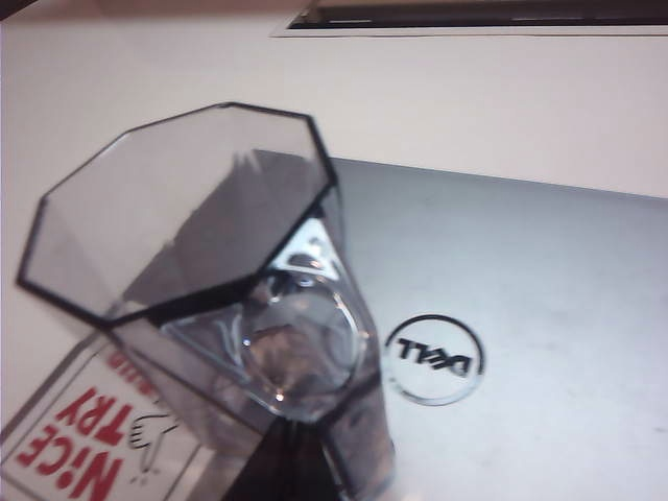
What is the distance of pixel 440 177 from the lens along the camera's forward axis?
26.2 centimetres

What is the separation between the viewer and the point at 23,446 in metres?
0.195

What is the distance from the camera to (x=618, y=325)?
18.6cm

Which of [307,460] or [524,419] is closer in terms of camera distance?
[307,460]

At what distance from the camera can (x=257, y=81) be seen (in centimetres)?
42.5

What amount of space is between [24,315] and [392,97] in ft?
0.942

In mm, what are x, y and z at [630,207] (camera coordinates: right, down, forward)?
(137, -20, 224)

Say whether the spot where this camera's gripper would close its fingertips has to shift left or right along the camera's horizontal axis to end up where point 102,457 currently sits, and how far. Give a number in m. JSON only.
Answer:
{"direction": "left", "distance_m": 0.083}

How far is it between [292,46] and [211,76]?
0.275 feet

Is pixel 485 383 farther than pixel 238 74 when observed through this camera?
No

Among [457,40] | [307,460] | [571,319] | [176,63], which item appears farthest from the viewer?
[176,63]

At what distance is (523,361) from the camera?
0.182 meters

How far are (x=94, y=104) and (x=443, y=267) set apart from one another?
0.392 meters

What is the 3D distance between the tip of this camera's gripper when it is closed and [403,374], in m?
0.098

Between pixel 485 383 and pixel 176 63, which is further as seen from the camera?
pixel 176 63

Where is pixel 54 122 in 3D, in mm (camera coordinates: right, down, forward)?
(-264, -117, 442)

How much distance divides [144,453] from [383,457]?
92mm

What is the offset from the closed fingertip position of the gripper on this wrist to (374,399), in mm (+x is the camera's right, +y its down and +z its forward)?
(22, 20, 86)

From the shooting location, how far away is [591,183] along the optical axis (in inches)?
10.51

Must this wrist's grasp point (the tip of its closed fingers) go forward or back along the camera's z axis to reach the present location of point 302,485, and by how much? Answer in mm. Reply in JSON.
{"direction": "back", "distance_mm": 17}

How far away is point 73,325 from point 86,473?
0.105 m

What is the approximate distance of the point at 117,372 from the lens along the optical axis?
0.693 feet

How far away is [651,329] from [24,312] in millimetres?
317

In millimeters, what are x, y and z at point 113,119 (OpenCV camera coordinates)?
(-202, -115, 424)

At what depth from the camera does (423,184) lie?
26.1 cm

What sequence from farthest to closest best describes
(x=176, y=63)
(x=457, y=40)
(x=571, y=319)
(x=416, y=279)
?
(x=176, y=63) → (x=457, y=40) → (x=416, y=279) → (x=571, y=319)

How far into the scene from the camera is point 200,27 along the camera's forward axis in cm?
54.2
